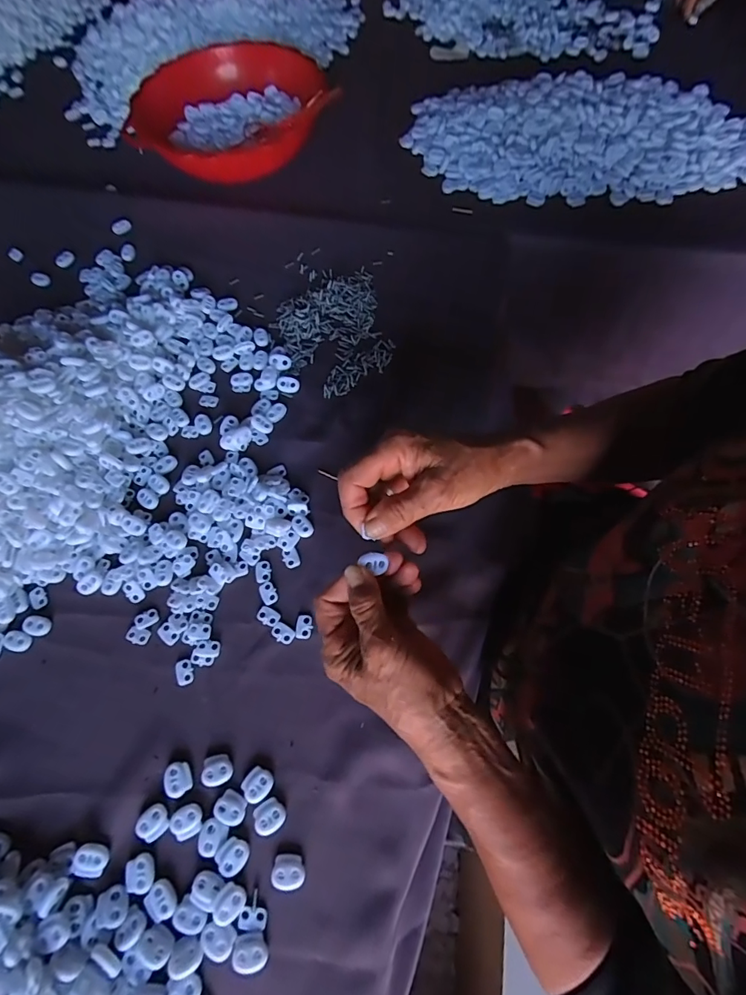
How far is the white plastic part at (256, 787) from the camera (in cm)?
33.2
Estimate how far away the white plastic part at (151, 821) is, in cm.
32.4
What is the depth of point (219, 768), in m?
0.335
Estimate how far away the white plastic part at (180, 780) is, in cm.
33.5
